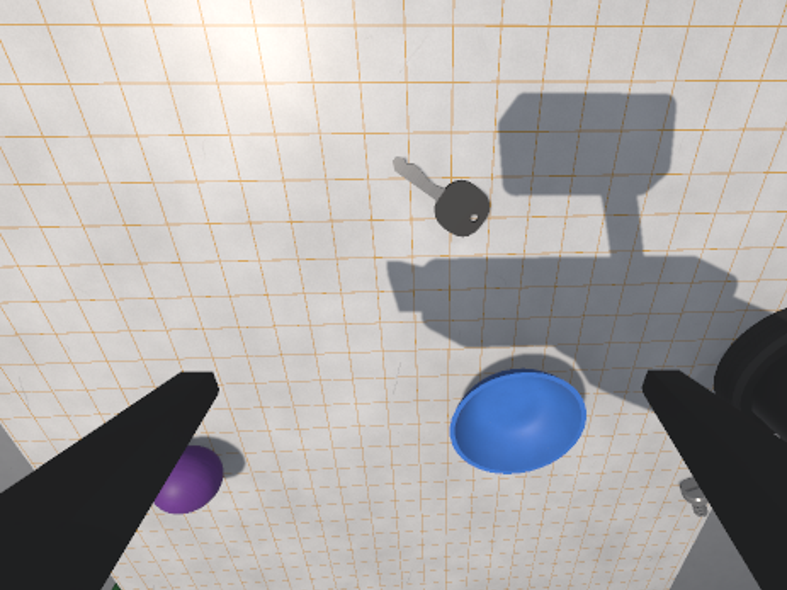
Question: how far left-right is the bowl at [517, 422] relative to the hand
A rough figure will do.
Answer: Right by 6 cm

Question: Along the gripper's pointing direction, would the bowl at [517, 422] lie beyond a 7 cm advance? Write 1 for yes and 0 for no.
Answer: 1

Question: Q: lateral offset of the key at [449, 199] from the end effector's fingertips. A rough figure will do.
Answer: Right by 1 cm

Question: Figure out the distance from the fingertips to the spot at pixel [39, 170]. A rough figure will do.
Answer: 21 cm

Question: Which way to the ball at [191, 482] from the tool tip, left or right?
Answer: Left

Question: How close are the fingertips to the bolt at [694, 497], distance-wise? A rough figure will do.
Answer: 30 cm

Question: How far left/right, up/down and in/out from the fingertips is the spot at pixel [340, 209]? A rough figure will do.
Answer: Left by 4 cm, up by 1 cm, forward by 12 cm

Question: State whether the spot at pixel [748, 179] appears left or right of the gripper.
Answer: Right

